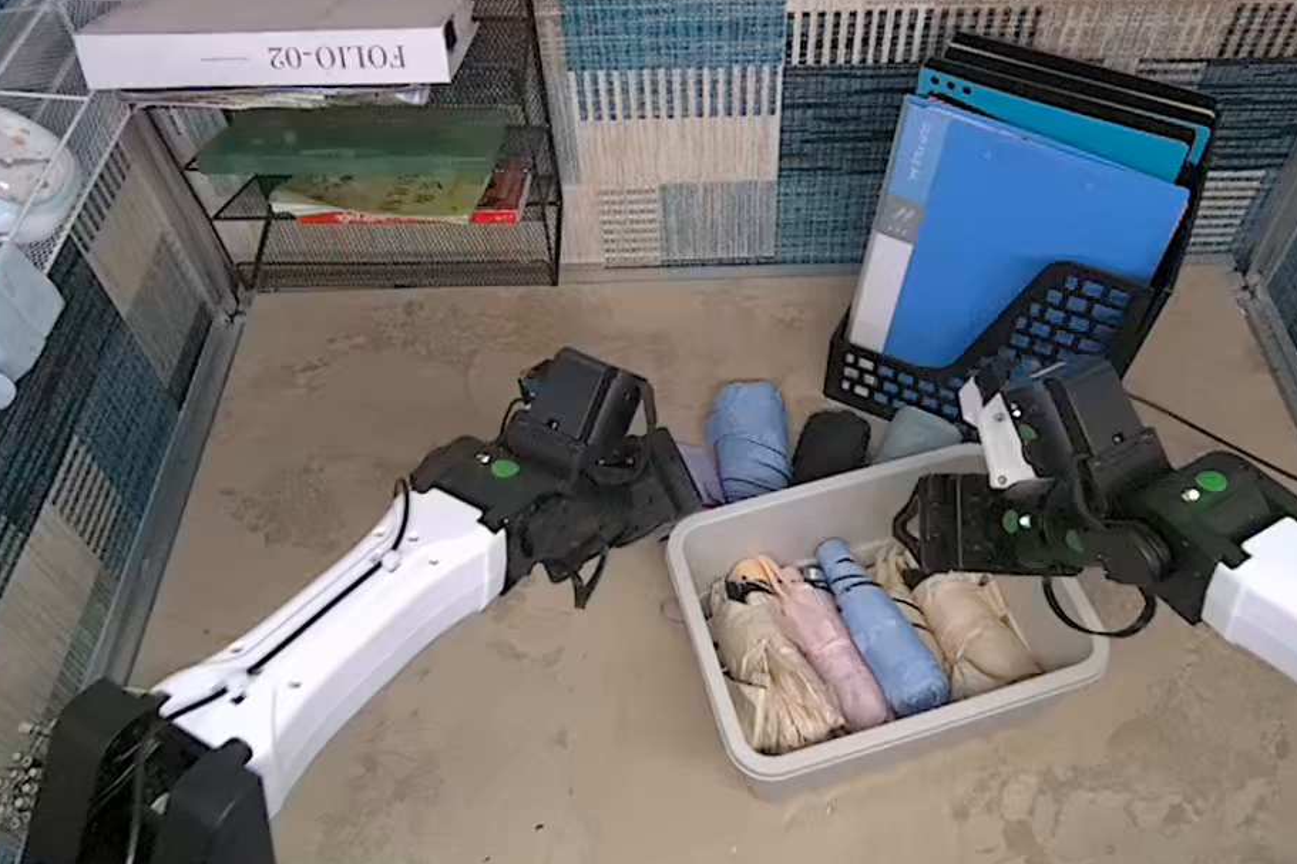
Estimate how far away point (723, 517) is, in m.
0.868
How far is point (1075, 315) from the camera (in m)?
0.894
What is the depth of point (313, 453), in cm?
108.1
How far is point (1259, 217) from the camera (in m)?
1.221
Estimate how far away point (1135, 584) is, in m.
0.577
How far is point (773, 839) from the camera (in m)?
0.849
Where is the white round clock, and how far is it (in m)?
(10, 171), 0.770 m
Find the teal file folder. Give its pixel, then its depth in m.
(1161, 143), 0.893 m
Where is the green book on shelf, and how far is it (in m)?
(247, 141), 0.994 m
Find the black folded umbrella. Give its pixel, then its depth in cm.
(832, 440), 106.3 cm
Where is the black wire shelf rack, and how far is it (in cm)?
(449, 184), 103.8 cm
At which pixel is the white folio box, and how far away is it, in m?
(170, 34), 0.812 m
